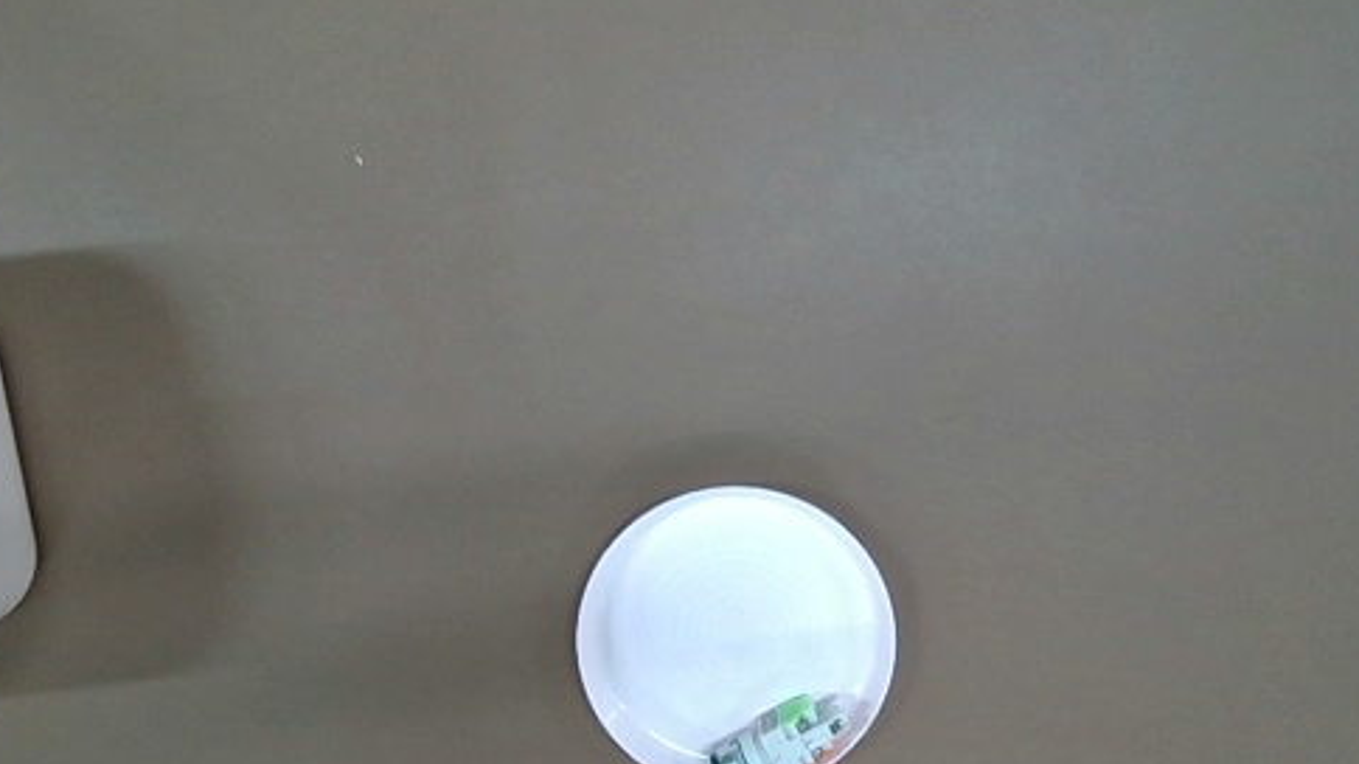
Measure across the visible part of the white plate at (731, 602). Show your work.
Physical span ≈ 18.4 cm
Opposite edges: (626, 750), (845, 532)
Span in the image = √((845 − 626)² + (750 − 532)²) = 309 px
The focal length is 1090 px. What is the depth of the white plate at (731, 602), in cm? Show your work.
Distance from the camera = focal length × physical span / span in the image = 1090 × 18.4 / 309 = 64.9 cm
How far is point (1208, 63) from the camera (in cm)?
60.0
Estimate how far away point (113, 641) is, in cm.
65.3
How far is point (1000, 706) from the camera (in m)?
0.648
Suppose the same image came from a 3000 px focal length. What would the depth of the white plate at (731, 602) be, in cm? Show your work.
Distance from the camera = focal length × physical span / span in the image = 3000 × 18.4 / 309 = 178.6 cm
